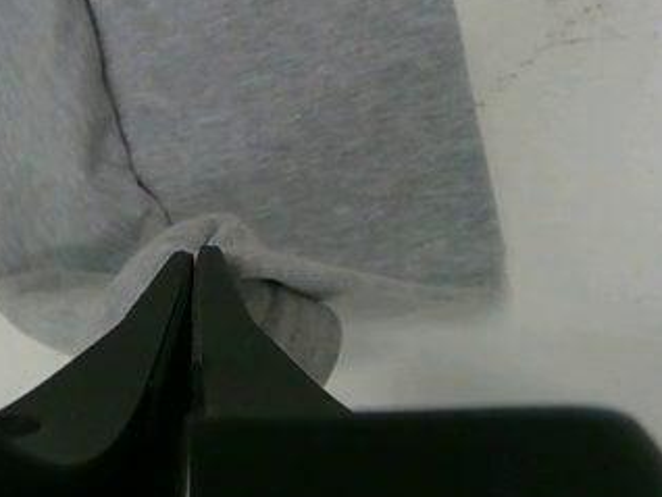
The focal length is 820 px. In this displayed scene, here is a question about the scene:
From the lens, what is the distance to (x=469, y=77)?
0.770 feet

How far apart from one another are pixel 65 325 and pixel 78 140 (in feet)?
0.231

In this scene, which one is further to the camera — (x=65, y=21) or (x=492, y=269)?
(x=65, y=21)

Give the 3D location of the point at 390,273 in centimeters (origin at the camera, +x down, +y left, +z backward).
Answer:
(0.7, -1.7, -25.1)

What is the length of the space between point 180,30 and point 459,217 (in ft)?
0.403

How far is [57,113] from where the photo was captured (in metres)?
0.306

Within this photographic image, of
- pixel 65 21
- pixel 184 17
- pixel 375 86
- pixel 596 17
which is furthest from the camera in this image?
pixel 65 21

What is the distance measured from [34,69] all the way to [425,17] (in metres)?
0.164

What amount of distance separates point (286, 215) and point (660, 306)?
0.112 metres

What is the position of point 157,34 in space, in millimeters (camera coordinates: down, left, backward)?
(-79, 64, -291)

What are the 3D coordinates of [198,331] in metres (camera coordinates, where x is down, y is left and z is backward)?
(0.010, 0.017, -0.104)

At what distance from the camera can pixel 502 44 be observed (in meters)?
0.229

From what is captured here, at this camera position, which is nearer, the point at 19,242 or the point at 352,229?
the point at 352,229

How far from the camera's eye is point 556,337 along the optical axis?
0.228 m

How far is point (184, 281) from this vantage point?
0.420 feet

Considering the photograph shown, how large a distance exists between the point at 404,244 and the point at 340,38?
6.7cm

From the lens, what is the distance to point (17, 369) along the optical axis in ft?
1.133

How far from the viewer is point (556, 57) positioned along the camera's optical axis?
22.2 cm

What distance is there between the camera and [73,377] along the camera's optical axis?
0.089m

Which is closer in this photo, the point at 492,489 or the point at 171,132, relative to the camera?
the point at 492,489

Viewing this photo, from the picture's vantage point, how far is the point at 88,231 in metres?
0.299

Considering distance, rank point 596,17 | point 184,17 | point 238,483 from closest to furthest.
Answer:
point 238,483 < point 596,17 < point 184,17
